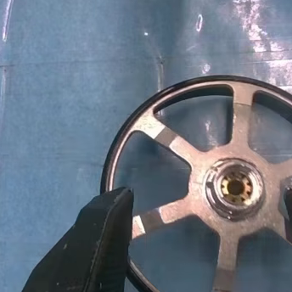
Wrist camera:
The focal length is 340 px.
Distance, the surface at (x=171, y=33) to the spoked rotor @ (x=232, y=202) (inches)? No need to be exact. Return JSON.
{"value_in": 3}
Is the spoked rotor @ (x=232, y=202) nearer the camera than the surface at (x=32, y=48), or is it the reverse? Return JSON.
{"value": "spoked rotor @ (x=232, y=202)"}
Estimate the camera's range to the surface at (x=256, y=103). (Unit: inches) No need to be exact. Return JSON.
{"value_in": 5}
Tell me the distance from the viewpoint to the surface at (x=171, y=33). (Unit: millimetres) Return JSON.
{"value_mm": 141}
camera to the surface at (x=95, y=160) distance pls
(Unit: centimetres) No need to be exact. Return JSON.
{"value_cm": 14}
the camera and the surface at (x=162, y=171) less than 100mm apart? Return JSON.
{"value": false}
